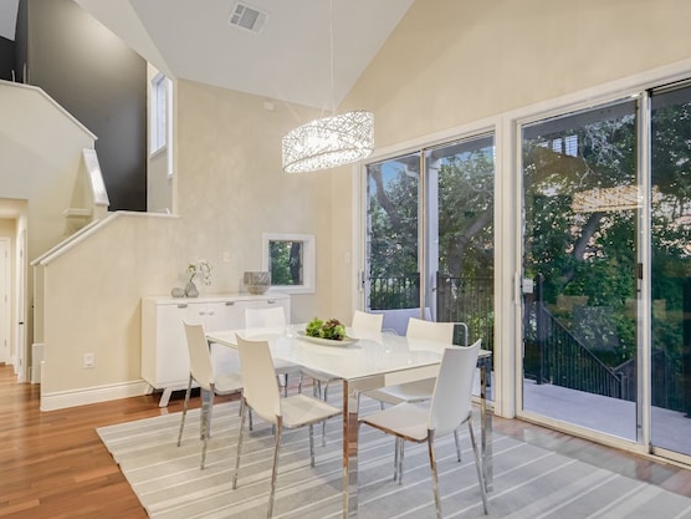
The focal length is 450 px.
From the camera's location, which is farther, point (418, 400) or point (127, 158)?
point (127, 158)

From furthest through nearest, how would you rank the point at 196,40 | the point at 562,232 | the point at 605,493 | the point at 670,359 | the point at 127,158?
the point at 127,158 > the point at 196,40 > the point at 562,232 > the point at 670,359 > the point at 605,493

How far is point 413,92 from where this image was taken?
4609 millimetres

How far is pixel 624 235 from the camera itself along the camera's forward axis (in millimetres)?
3174

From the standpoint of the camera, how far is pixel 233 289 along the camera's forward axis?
4906 millimetres

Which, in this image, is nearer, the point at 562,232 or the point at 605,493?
the point at 605,493

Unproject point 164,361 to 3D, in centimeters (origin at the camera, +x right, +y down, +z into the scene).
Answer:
(-163, 92, 396)

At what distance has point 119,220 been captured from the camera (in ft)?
13.8

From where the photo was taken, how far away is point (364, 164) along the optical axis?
532cm

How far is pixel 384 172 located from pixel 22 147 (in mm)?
4067

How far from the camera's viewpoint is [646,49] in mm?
3001

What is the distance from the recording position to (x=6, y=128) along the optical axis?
473 cm

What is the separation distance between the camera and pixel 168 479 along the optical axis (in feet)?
8.43

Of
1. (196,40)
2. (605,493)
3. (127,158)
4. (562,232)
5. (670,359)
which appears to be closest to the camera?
(605,493)

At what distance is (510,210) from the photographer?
3755mm

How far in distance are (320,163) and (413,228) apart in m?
1.92

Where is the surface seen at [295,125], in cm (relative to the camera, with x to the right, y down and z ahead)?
(-62, -164, 543)

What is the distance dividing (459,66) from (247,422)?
3.62m

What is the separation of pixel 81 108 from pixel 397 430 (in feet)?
22.0

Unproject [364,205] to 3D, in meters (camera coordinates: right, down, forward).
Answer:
(0.23, -0.64, 5.35)

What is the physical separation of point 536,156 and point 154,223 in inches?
141

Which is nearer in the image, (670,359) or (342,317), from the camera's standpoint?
(670,359)

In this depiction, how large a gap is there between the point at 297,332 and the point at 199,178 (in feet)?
7.80
